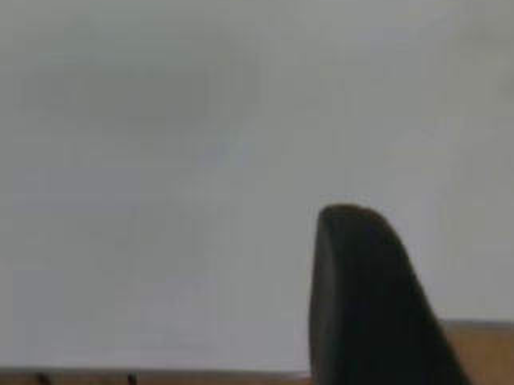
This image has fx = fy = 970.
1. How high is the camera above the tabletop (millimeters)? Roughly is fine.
477
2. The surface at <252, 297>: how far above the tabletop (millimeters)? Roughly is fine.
0
